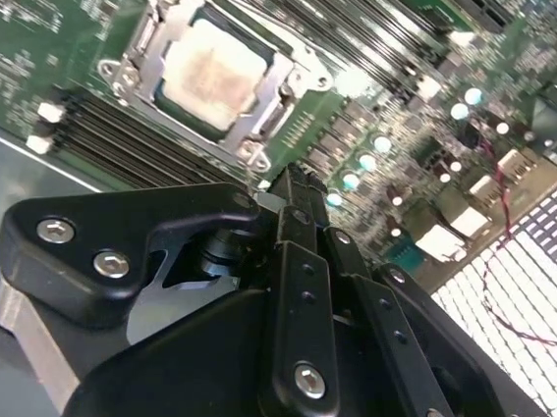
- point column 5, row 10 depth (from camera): 181 millimeters
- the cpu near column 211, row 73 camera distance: 188 millimeters
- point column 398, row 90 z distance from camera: 192 millimeters
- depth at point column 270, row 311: 78 millimeters
